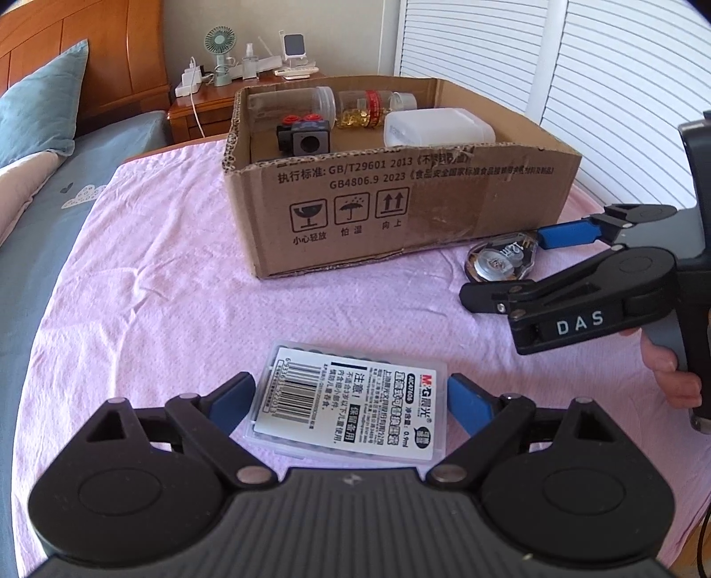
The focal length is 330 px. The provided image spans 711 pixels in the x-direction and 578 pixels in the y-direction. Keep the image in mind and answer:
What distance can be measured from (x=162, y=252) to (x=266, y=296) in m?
0.10

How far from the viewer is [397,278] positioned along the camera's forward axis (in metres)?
0.21

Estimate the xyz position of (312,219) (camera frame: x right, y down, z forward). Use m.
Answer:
(-0.021, -0.043, 0.177)

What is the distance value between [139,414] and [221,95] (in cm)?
92.6

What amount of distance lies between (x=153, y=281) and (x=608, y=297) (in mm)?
255

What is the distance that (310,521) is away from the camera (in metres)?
0.05

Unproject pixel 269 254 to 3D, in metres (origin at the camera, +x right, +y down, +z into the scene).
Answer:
(-0.047, -0.025, 0.186)

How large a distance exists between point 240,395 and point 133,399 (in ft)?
0.25

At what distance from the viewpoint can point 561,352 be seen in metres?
0.17

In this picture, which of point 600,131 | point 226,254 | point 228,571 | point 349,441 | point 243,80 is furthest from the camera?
point 243,80

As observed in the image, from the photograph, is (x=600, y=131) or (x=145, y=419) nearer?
(x=145, y=419)

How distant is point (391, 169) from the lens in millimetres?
166

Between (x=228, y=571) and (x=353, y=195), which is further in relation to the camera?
(x=353, y=195)

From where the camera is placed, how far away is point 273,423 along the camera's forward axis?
0.13m

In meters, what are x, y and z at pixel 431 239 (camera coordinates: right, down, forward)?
(0.053, -0.039, 0.215)

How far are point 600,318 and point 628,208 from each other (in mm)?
153

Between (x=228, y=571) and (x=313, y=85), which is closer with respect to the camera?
(x=228, y=571)

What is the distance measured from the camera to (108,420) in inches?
2.82

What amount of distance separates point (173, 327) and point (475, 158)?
0.20 metres

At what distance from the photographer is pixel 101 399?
0.14 metres

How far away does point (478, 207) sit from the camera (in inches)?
8.02

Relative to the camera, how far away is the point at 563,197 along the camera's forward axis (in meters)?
0.22

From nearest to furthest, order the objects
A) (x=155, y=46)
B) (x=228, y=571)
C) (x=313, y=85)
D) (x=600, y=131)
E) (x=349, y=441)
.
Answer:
1. (x=228, y=571)
2. (x=349, y=441)
3. (x=313, y=85)
4. (x=600, y=131)
5. (x=155, y=46)
